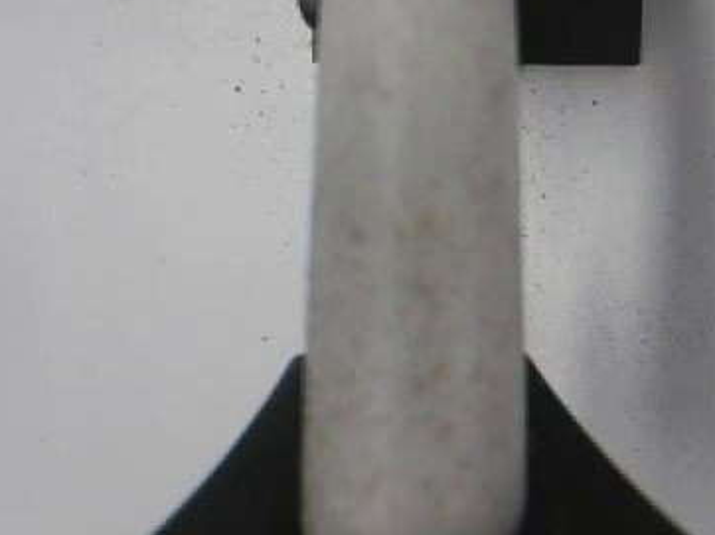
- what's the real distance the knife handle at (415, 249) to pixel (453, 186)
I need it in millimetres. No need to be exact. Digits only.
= 6
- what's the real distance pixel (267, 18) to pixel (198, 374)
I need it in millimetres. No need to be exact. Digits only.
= 95
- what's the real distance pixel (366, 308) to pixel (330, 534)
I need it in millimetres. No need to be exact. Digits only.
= 20
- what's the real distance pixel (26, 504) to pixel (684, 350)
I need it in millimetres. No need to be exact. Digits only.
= 183
